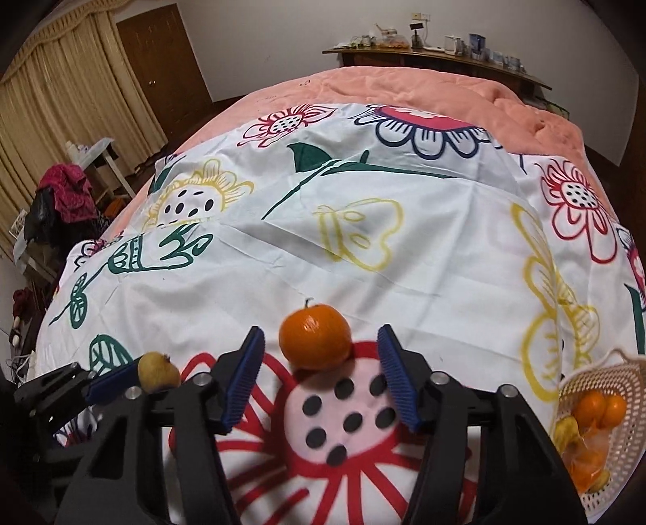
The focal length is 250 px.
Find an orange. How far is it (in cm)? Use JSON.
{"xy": [315, 339], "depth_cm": 12.1}
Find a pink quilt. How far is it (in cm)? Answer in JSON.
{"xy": [460, 101], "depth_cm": 43.0}
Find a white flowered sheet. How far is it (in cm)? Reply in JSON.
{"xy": [499, 268], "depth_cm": 13.2}
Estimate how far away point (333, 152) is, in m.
0.314
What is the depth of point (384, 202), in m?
0.177
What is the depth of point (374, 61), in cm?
156.5
